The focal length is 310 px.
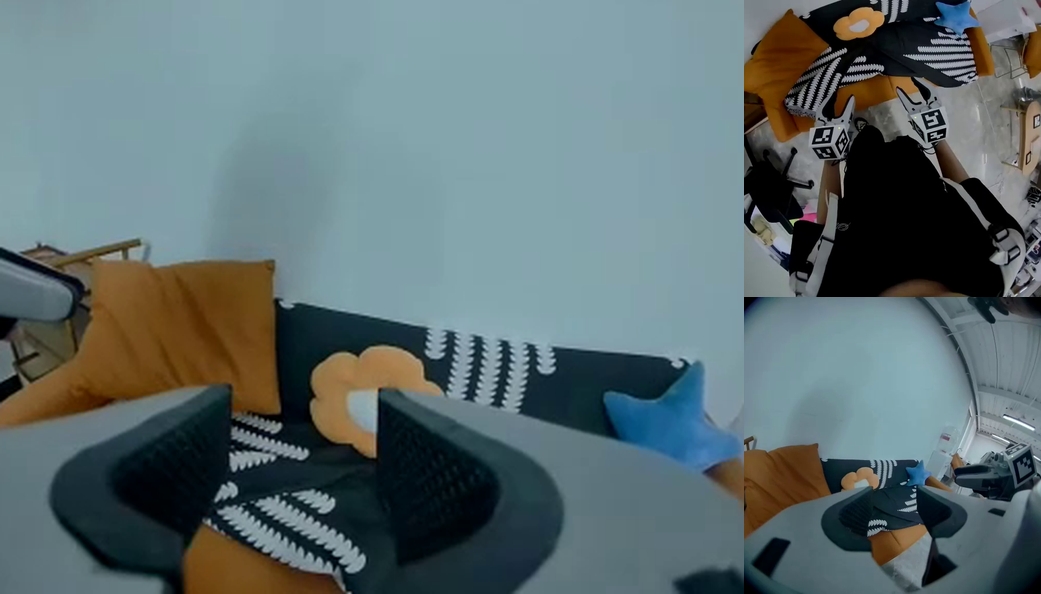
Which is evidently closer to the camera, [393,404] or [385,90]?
[393,404]

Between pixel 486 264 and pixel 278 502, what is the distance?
2.187 feet

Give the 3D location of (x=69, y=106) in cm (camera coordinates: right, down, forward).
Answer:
(-120.5, -74.0, 72.9)

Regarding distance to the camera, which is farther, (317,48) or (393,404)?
(317,48)

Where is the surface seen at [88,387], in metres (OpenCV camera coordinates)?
(-0.656, 0.250, 0.558)

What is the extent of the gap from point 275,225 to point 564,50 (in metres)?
0.792

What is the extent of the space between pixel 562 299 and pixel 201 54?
1135 millimetres

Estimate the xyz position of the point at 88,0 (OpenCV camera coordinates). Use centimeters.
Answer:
(-107.6, -114.7, 54.6)

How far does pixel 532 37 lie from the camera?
19.84 inches

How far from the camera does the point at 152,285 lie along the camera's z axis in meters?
0.653

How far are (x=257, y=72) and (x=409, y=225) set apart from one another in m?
0.548

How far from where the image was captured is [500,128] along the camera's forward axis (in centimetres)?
59.4

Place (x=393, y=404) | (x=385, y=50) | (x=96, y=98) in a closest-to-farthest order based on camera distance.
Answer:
1. (x=393, y=404)
2. (x=385, y=50)
3. (x=96, y=98)

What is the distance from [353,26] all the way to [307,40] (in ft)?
0.399

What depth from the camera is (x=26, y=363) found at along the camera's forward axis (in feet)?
2.882

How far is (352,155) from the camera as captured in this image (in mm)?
666

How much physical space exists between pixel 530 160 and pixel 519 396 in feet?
1.719

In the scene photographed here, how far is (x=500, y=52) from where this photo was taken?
0.529m

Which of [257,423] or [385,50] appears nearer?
[385,50]

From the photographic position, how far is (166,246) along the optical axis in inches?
33.49

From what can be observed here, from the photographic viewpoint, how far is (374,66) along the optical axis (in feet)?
1.910

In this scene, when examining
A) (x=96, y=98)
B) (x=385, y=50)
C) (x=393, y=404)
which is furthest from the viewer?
(x=96, y=98)

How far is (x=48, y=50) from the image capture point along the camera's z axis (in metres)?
0.640
